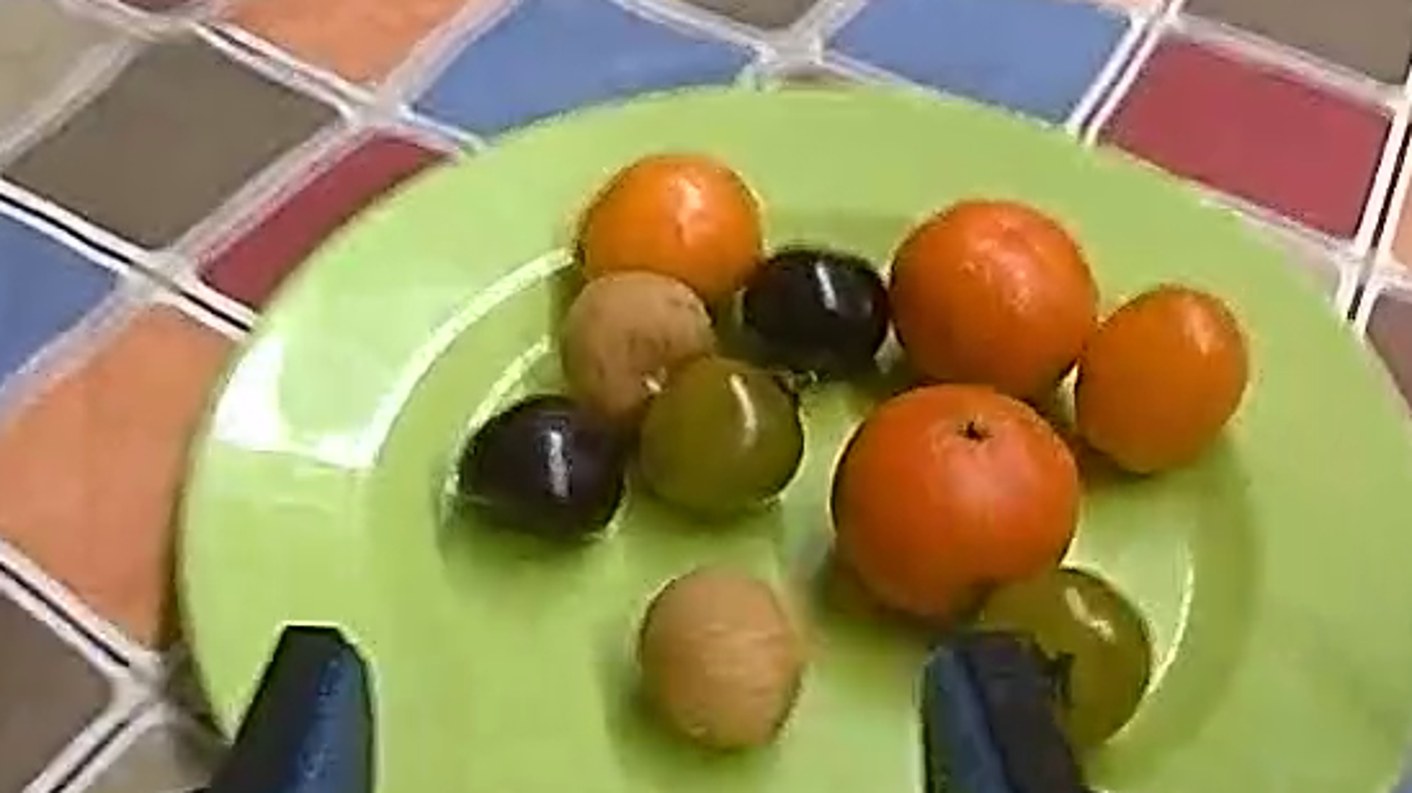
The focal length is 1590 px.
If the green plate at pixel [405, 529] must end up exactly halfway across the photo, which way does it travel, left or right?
right
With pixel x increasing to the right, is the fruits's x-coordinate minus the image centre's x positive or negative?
positive
